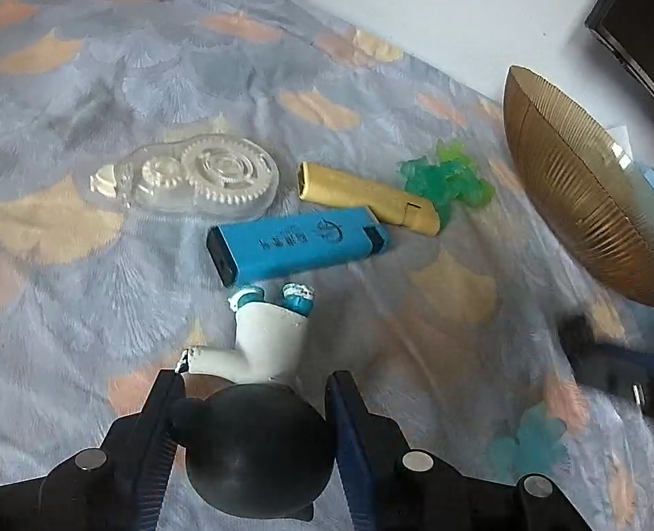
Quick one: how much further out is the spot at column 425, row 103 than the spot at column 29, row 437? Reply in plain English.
0.248 m, approximately.

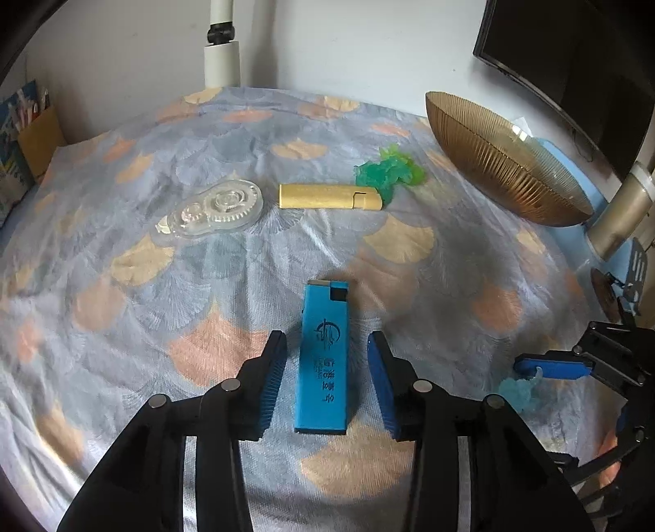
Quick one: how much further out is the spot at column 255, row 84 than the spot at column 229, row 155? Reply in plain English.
0.092 m, approximately.

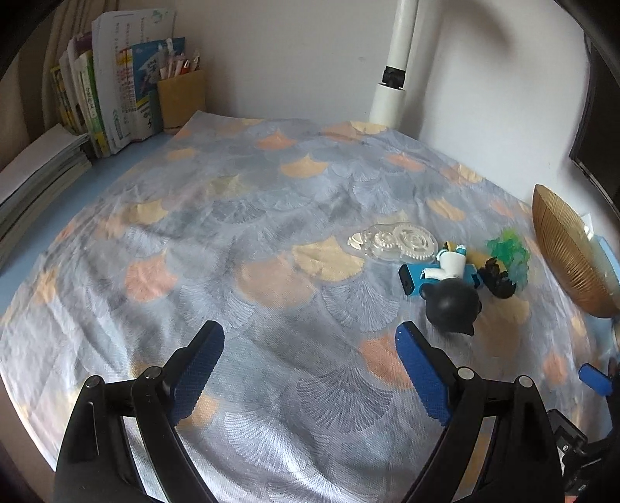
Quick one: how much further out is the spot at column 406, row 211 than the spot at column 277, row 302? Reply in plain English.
0.086 m, approximately.

